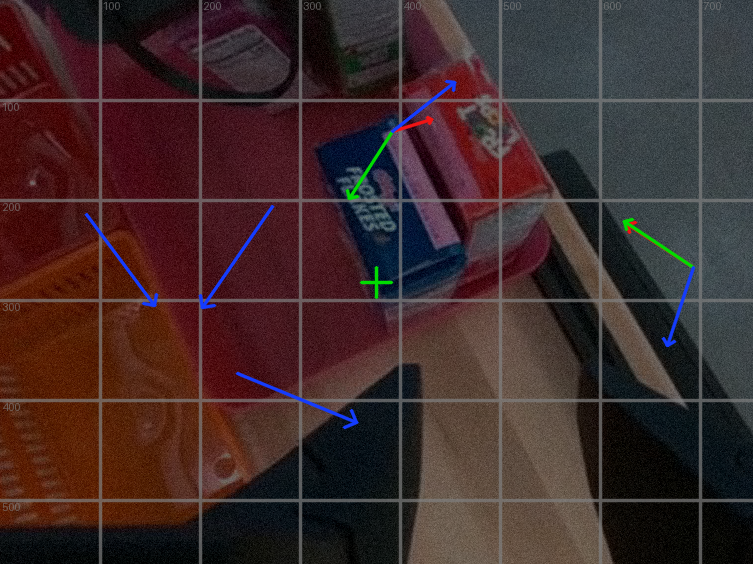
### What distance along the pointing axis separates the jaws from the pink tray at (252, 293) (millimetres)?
Approx. 257 millimeters.

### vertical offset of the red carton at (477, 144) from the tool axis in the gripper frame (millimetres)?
About 19 millimeters up.

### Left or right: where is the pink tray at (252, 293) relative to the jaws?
It's left for the pink tray at (252, 293).

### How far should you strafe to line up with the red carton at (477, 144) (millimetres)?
Probably 2 millimeters to the left.

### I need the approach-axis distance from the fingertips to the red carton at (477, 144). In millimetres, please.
Approx. 173 millimeters.

